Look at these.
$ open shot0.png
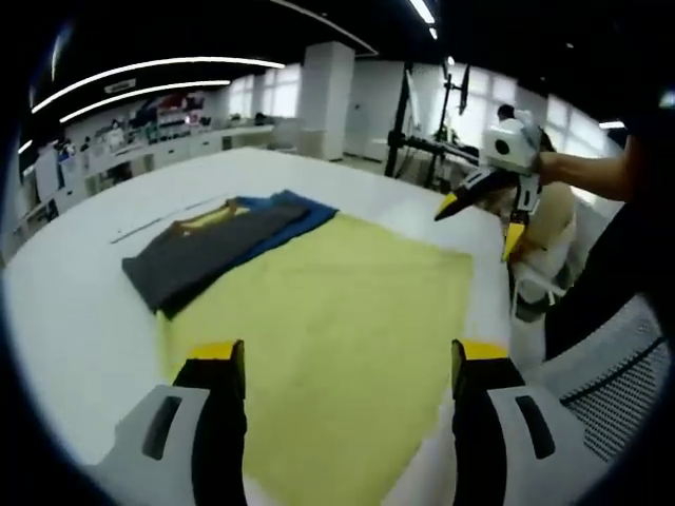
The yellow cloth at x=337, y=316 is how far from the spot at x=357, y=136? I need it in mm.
approximately 5125 mm
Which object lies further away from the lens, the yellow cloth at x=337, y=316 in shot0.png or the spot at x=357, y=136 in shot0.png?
the spot at x=357, y=136 in shot0.png
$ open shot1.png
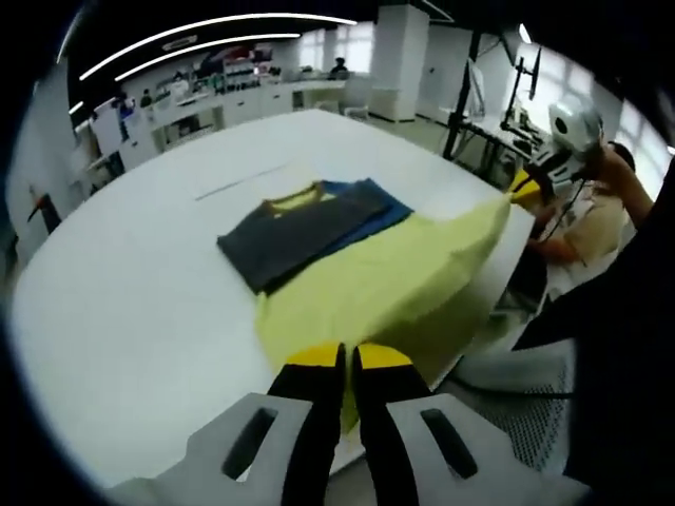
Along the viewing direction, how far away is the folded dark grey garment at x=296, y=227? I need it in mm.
approximately 357 mm
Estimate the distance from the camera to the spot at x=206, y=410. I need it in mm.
approximately 168 mm
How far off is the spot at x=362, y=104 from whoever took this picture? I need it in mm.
approximately 2052 mm
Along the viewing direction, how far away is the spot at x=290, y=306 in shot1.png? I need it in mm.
approximately 271 mm
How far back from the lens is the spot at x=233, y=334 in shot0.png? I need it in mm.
approximately 166 mm
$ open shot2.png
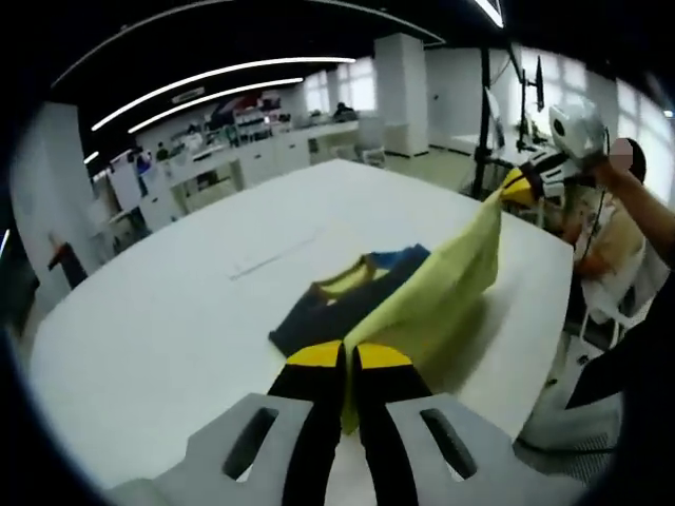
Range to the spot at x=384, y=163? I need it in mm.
approximately 2165 mm
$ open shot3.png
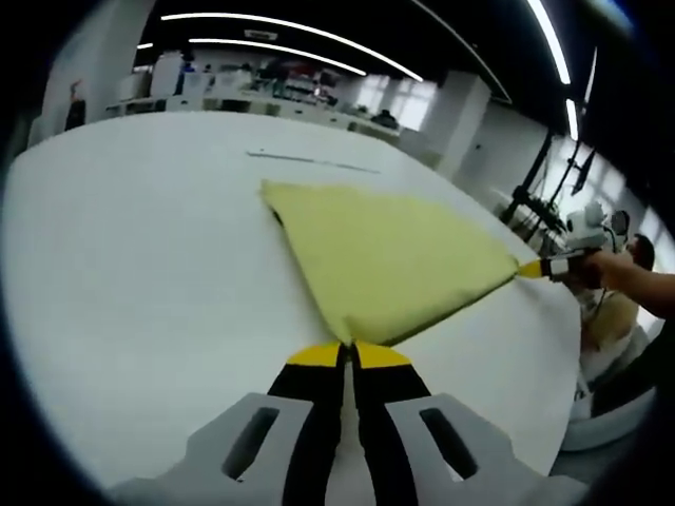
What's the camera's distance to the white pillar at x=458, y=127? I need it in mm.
approximately 3439 mm
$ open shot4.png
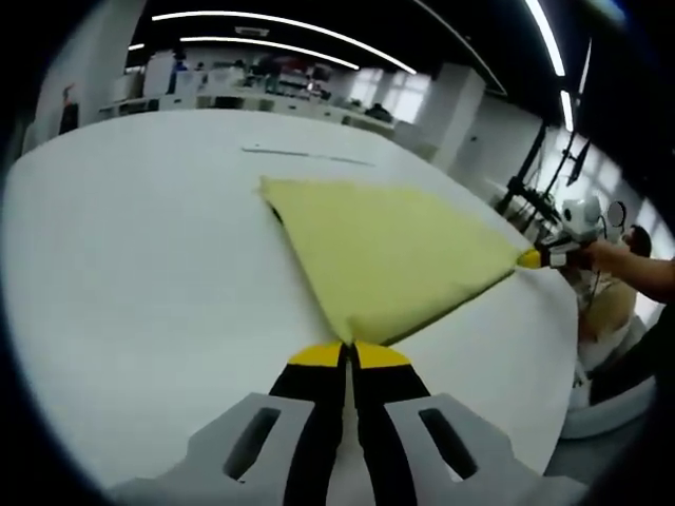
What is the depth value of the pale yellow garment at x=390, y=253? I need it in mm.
approximately 204 mm
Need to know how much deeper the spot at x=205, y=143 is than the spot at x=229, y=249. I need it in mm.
approximately 167 mm
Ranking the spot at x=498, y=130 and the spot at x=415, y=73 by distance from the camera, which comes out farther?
the spot at x=415, y=73
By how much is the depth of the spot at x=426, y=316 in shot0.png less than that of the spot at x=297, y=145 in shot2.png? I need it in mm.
2073 mm
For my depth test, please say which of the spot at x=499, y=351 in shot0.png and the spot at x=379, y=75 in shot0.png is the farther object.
the spot at x=379, y=75 in shot0.png
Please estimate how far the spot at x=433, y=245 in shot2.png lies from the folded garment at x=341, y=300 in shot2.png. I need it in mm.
approximately 252 mm
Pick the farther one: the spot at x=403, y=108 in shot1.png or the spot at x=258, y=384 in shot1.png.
the spot at x=403, y=108 in shot1.png
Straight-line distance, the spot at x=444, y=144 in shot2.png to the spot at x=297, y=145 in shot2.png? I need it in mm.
approximately 3536 mm
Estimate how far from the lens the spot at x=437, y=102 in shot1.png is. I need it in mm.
approximately 3768 mm
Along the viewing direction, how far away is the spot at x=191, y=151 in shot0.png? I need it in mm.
approximately 1705 mm
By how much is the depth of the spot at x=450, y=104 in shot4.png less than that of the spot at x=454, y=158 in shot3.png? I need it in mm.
566 mm
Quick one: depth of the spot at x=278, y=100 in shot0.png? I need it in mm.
approximately 4341 mm
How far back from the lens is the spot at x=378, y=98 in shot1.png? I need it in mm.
approximately 3503 mm
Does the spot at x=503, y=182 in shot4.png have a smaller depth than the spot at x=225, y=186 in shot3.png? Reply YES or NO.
NO
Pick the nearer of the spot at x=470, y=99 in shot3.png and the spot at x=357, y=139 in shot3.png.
the spot at x=357, y=139 in shot3.png
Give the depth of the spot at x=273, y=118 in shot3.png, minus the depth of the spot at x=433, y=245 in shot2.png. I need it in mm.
262 mm
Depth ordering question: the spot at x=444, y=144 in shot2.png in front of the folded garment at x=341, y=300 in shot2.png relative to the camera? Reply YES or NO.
NO
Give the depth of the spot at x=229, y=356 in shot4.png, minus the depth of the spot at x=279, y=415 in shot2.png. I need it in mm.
45 mm
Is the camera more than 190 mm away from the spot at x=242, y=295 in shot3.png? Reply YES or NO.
NO
